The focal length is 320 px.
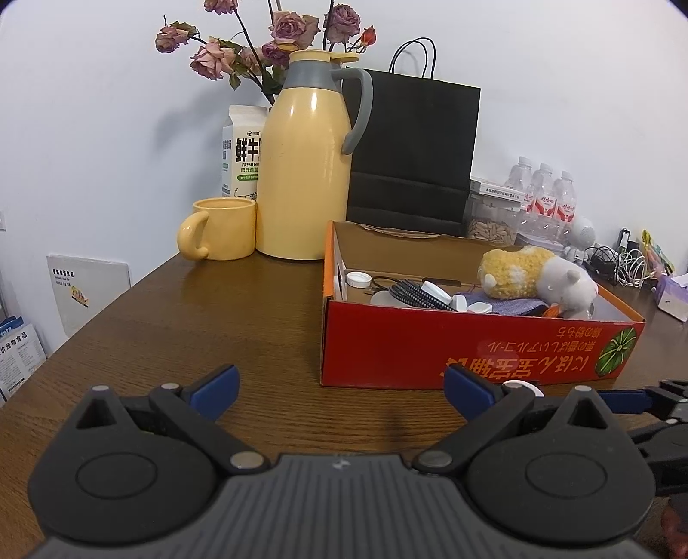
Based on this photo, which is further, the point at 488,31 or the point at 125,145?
the point at 125,145

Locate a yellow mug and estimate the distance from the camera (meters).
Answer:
(224, 234), 0.420 meters

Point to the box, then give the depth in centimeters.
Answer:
(430, 344), 20.8 centimeters

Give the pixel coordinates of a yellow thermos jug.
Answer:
(305, 171)

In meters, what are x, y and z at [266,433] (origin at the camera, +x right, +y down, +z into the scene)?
(-0.047, 0.090, 0.180)

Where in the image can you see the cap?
(532, 389)

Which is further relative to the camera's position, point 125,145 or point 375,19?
point 125,145

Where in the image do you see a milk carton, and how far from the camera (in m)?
(243,150), 0.475 m

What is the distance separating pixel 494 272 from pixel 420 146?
0.321 meters

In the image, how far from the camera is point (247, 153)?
1.576 feet

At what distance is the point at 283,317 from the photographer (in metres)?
0.312

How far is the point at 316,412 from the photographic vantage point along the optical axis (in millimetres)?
202

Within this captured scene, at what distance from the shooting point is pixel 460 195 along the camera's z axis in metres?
0.547

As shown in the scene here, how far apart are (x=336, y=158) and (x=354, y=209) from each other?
0.540 ft

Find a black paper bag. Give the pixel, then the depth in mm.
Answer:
(412, 150), 529 mm

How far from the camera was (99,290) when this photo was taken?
2.590ft

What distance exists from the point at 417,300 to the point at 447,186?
38.6 cm

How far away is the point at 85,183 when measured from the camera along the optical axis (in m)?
0.668

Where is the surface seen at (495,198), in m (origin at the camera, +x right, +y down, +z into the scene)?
(0.273, -0.160, 0.514)

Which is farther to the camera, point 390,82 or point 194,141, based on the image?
point 194,141

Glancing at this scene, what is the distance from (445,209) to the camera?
56.0 cm

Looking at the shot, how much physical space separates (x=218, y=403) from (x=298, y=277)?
0.963ft

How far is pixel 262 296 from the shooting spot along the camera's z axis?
13.67 inches
